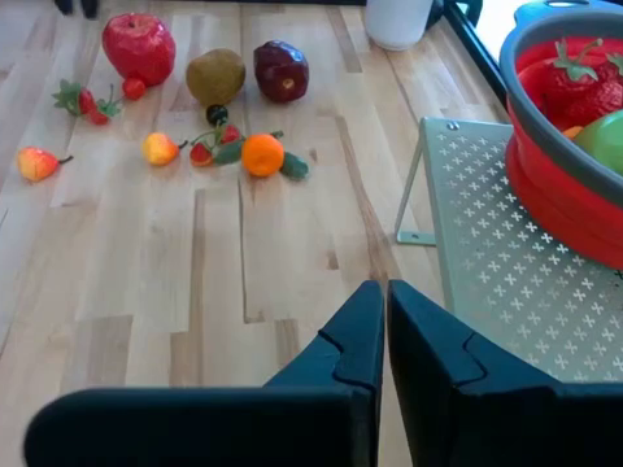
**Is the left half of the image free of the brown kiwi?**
No

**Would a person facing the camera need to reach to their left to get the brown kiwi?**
No

